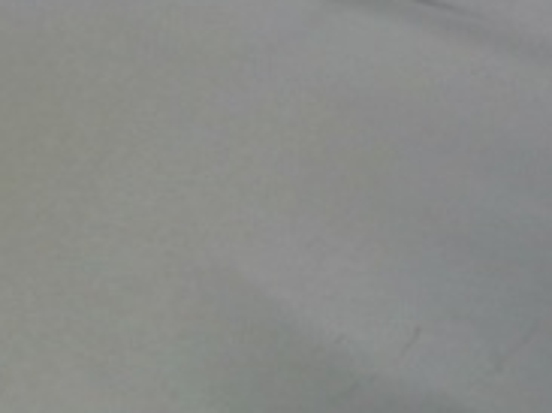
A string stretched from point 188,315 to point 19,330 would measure 1.9 in.
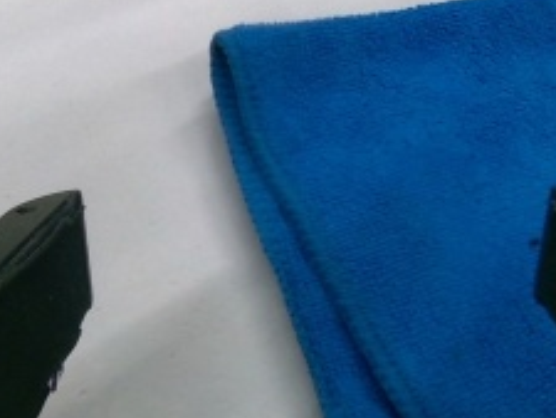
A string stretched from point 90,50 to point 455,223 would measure 5.1 in.
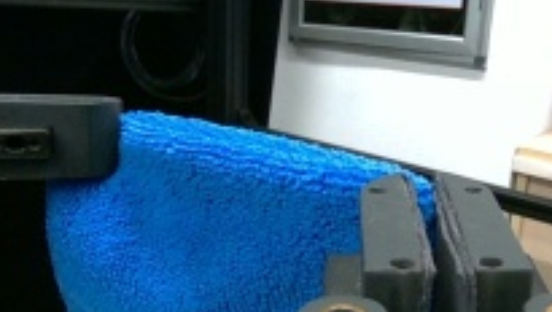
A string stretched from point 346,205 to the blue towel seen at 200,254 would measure 2.5 in.
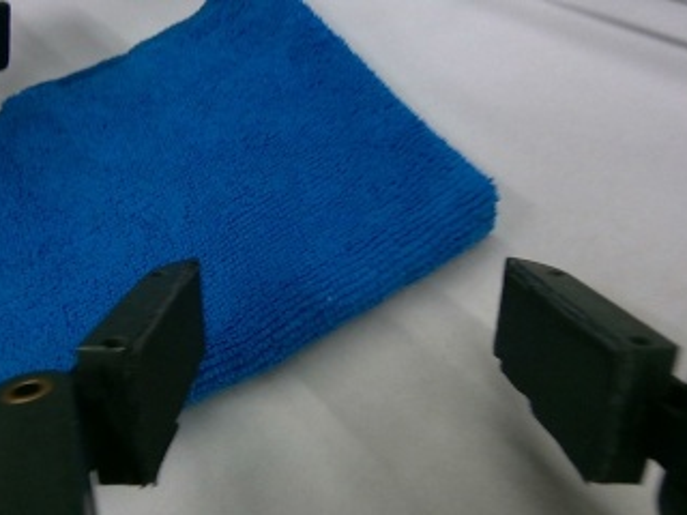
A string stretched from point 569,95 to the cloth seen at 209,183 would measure 4.8 in.
